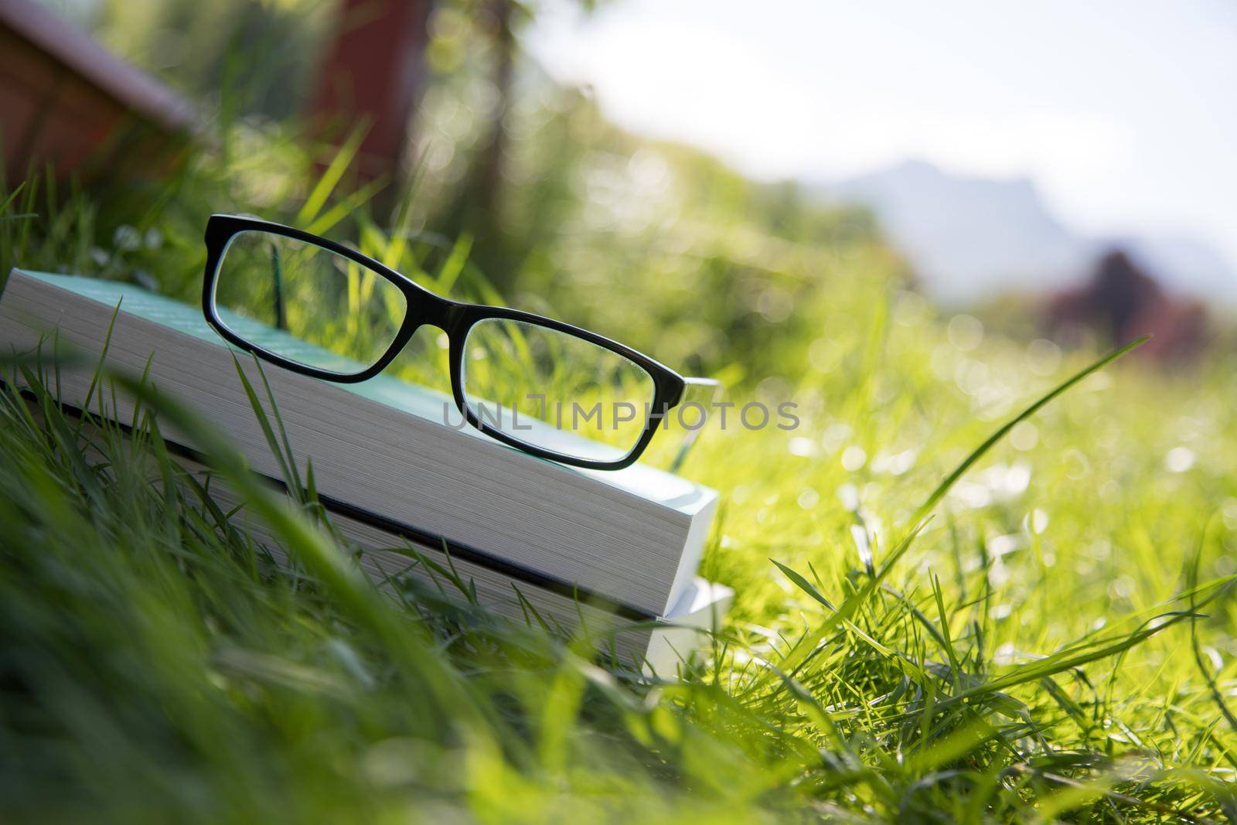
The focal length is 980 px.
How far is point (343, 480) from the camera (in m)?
0.22
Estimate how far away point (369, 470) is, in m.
0.21
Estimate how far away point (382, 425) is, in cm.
21.3
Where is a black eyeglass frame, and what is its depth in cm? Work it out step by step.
Location: (454, 333)
Edge pixels: (209, 259), (666, 410)
Size in pixels = sqrt((666 - 209)^2 + (410 - 259)^2) = 481 px
Physical size: about 11.4 cm
Distance = focal length * physical size / size in pixels = 980 * 11.4 / 481 = 23.2 cm
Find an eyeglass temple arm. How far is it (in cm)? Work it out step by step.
Location: (702, 398)
Edge pixels: (677, 472), (705, 379)
Size in pixels = sqrt((705 - 677)^2 + (472 - 379)^2) = 97 px
Physical size: about 3.1 cm
Distance = focal length * physical size / size in pixels = 980 * 3.1 / 97 = 31.3 cm
